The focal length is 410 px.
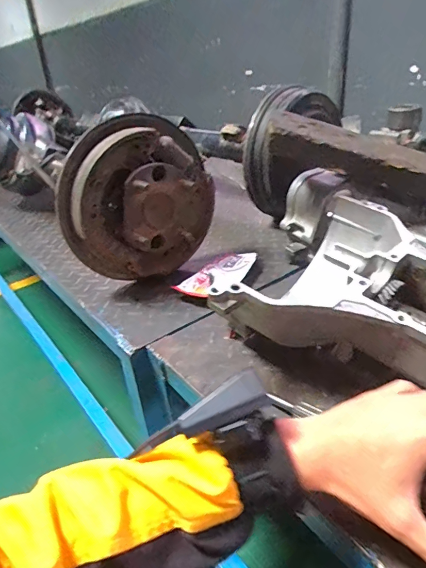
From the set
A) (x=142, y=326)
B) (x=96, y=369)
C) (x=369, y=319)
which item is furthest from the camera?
(x=96, y=369)

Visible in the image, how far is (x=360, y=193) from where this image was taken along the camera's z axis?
26.15 inches

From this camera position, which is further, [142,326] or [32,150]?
[32,150]

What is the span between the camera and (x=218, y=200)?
3.545 ft

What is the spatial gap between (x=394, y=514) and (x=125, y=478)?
0.623 ft

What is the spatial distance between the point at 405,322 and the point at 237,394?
0.187m

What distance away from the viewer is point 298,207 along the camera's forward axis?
68.8 centimetres

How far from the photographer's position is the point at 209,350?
534 mm

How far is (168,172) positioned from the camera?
624 mm

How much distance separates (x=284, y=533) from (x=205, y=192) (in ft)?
2.608

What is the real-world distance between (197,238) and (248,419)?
486mm

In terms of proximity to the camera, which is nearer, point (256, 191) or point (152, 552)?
point (152, 552)

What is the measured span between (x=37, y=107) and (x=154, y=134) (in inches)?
68.05

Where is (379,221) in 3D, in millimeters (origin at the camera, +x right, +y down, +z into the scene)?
(230, -86, 562)

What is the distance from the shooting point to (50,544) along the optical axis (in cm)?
27.3

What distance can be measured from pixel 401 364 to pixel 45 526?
0.337 metres

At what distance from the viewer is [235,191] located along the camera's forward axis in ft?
3.533

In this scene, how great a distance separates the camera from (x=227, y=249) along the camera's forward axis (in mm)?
841

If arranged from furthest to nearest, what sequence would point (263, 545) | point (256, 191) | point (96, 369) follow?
1. point (96, 369)
2. point (263, 545)
3. point (256, 191)

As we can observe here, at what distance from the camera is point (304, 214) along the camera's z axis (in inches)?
26.66

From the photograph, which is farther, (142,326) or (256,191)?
(256,191)

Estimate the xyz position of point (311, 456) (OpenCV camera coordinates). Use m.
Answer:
(0.071, 0.125, 0.295)

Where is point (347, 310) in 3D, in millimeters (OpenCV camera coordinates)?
(132, 25, 397)
